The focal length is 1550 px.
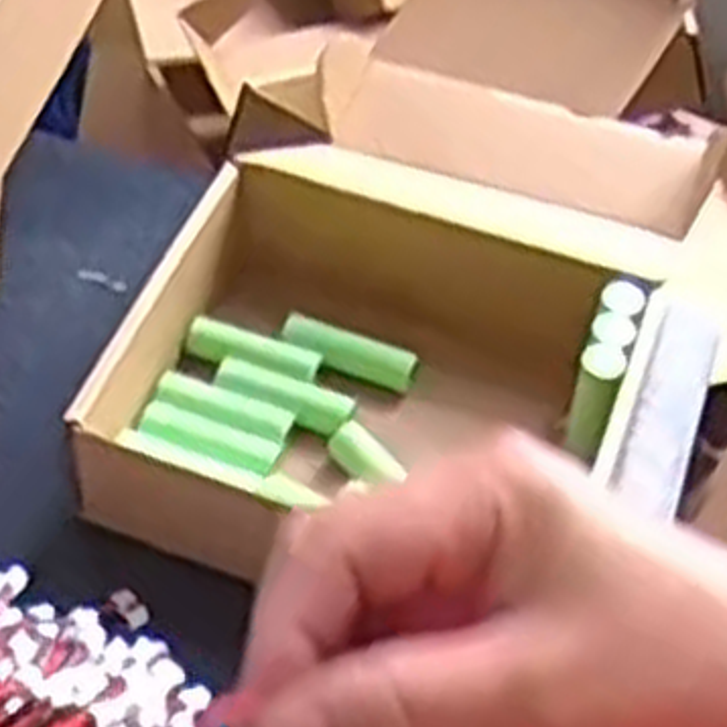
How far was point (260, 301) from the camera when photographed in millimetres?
596

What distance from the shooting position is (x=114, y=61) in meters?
1.293

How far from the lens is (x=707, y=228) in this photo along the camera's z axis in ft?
3.604

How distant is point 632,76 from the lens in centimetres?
101.8

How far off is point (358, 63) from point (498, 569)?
1.399 ft

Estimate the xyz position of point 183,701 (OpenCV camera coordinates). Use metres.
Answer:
(-0.051, 0.094, 0.446)

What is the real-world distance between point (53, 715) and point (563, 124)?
379 mm

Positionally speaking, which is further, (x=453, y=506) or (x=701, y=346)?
(x=701, y=346)

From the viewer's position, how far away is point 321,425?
54.1cm

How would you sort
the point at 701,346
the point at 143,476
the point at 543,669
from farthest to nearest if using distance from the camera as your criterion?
the point at 701,346 > the point at 143,476 > the point at 543,669

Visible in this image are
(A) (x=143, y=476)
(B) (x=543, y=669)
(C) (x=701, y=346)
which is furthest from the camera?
(C) (x=701, y=346)

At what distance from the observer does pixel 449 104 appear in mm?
704

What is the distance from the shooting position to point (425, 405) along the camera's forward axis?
559 mm

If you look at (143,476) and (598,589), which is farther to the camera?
(143,476)

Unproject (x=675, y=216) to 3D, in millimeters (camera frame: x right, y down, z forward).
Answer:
(133, -64, 672)

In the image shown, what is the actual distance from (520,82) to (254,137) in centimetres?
24.0

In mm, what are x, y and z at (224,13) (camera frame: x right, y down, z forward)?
(-95, -241, 1049)

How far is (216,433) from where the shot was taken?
53.5cm

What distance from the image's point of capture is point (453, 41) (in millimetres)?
1072

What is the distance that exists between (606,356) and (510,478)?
201mm

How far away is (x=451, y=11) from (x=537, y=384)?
54.3 cm

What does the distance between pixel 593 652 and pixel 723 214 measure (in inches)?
33.11
